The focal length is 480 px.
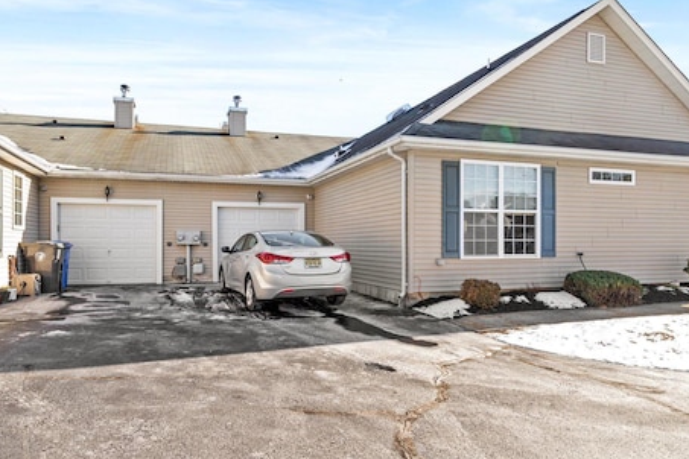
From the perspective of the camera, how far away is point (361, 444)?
2.89 m

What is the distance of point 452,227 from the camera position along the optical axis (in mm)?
9101

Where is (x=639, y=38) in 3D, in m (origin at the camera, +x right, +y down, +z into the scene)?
(6.58, -4.25, 11.43)

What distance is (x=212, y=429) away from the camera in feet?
9.89

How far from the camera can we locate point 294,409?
3.45m

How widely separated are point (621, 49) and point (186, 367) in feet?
39.6

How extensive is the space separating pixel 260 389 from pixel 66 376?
179 centimetres

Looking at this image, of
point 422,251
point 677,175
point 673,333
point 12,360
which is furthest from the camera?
point 677,175

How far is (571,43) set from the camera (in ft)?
36.8

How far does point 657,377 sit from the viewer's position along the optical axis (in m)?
4.88

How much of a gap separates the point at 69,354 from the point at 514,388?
4.38 metres

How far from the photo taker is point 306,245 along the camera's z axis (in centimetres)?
783

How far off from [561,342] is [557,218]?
4.35 m

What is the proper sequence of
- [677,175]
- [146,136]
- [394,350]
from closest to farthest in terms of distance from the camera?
[394,350], [677,175], [146,136]

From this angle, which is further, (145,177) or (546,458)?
(145,177)

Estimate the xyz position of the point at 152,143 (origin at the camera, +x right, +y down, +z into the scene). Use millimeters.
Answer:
(-6114, -2717, 15061)

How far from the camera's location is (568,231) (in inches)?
397

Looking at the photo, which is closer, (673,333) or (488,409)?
(488,409)

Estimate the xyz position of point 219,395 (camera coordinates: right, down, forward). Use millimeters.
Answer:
(-987, 1316, 3676)

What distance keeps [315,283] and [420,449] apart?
4836mm

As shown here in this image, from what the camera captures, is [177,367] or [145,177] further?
[145,177]

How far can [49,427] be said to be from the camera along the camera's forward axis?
9.64ft

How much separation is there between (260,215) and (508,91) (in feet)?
22.5
